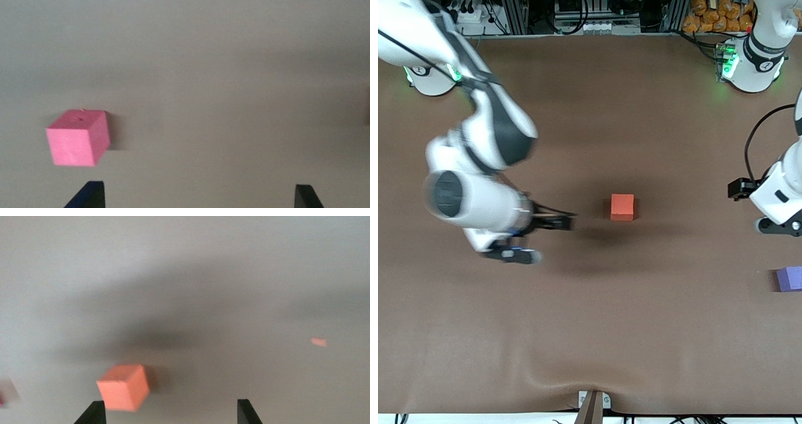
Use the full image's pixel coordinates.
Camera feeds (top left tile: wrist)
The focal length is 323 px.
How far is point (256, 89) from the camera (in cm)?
46.2
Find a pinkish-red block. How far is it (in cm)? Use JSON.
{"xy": [77, 137], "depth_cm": 43.9}
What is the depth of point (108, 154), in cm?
51.4
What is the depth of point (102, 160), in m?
0.519
